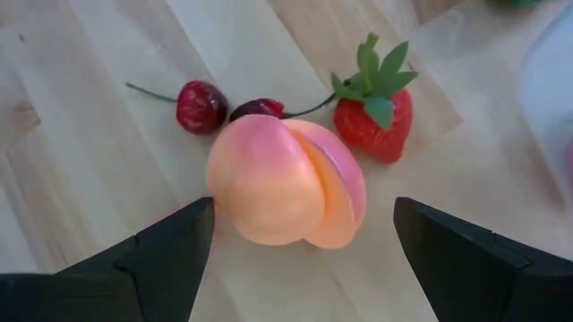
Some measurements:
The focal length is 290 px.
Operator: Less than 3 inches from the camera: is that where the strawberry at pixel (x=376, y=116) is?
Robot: no
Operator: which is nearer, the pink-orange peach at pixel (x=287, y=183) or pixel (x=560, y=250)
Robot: the pink-orange peach at pixel (x=287, y=183)
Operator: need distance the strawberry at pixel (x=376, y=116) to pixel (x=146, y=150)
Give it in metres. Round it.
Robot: ~0.11 metres
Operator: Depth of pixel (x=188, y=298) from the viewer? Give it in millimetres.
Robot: ~82 millimetres
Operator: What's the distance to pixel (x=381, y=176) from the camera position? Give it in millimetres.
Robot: ~137 millimetres
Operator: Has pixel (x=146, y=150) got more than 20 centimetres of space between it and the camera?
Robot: no
